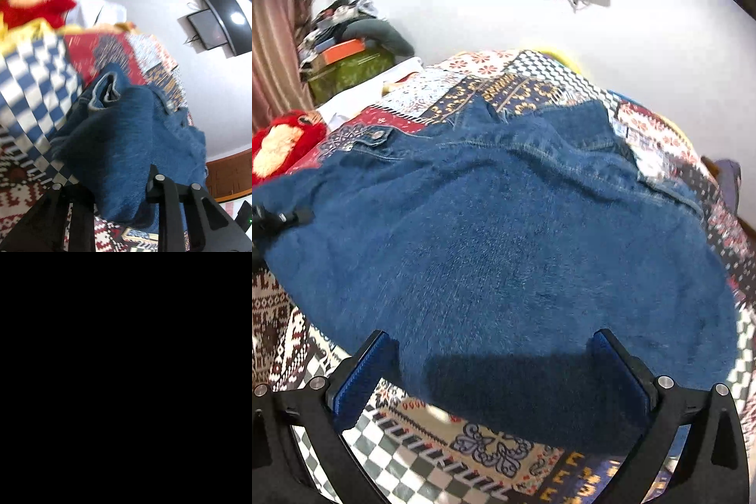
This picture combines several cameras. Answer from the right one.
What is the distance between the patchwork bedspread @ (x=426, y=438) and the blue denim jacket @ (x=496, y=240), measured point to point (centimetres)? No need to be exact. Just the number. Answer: 15
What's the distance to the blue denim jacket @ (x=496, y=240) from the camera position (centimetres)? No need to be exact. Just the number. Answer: 15
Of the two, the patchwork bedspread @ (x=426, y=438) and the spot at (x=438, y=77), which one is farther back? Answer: spot at (x=438, y=77)
